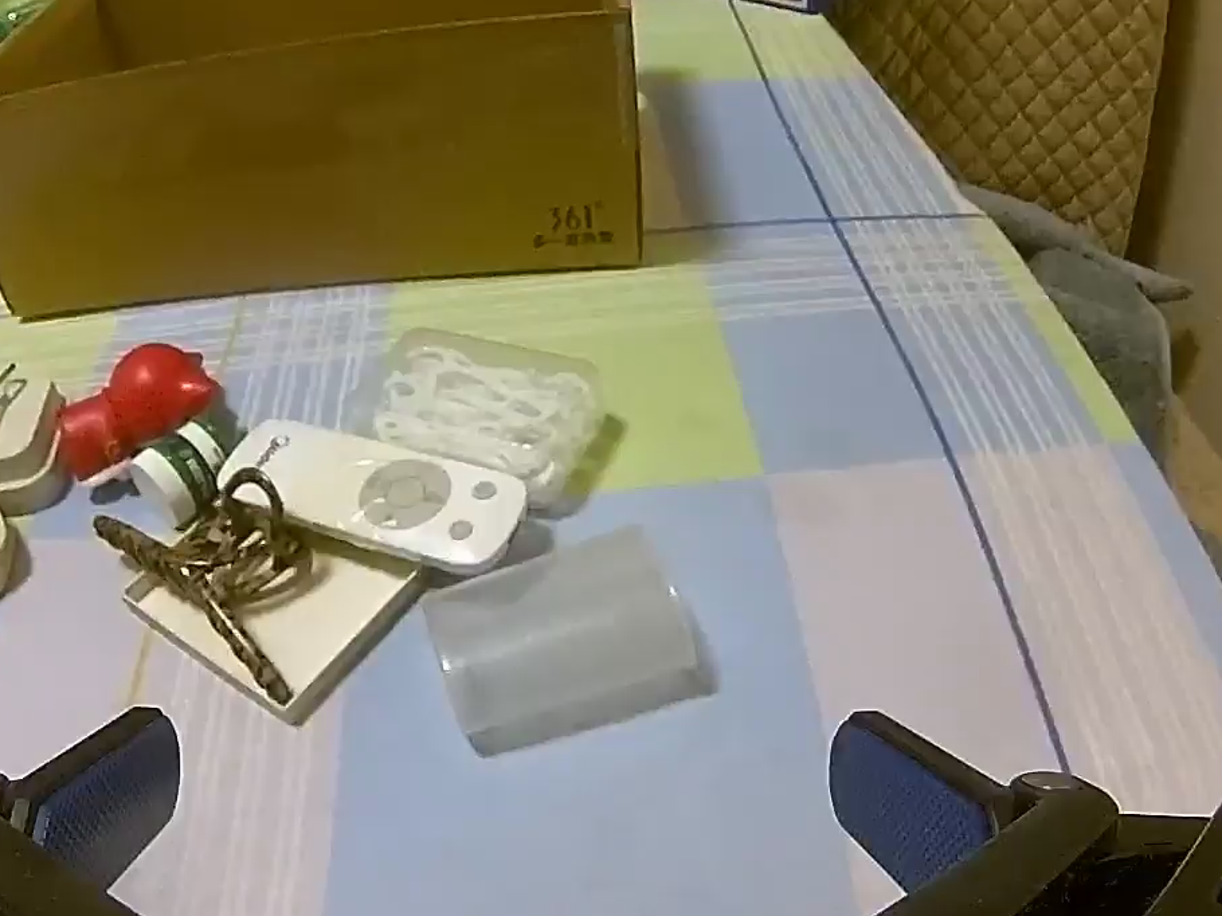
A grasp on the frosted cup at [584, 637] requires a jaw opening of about 73 millimetres.
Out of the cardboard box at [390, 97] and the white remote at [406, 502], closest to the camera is the white remote.
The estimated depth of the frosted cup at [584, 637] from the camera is 295 millimetres.
